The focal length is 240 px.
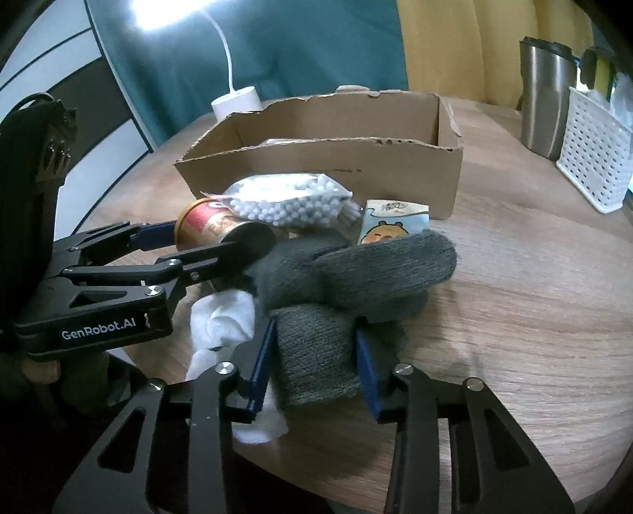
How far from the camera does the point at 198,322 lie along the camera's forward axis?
11.9 centimetres

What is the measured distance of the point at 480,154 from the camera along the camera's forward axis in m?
0.216

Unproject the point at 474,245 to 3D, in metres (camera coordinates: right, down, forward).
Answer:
(0.113, -0.011, 0.148)

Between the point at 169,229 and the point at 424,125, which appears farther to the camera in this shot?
the point at 424,125

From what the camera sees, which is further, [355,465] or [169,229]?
[169,229]

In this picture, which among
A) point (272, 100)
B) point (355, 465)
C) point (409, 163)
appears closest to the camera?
point (355, 465)

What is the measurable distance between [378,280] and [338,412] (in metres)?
0.072

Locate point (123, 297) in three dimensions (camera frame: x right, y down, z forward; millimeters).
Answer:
(-64, 12, 61)

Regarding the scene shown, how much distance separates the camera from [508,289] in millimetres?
122

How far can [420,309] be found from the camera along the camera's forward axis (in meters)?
0.116

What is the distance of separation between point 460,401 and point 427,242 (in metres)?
0.067

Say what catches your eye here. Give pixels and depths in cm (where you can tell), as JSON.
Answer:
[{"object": "crumpled white cloth", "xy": [220, 320], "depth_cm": 11.4}, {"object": "small flat packet", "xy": [394, 225], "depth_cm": 14.6}, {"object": "grey glove", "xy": [348, 277], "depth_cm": 10.3}, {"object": "brushed steel tumbler", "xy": [548, 94]}, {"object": "white perforated plastic basket", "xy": [593, 154]}]

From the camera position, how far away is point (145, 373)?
138mm

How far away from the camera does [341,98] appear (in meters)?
0.215

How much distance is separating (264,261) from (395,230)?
0.262 ft

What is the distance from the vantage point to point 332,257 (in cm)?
10.6

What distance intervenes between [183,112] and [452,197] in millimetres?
785

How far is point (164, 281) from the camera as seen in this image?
84mm
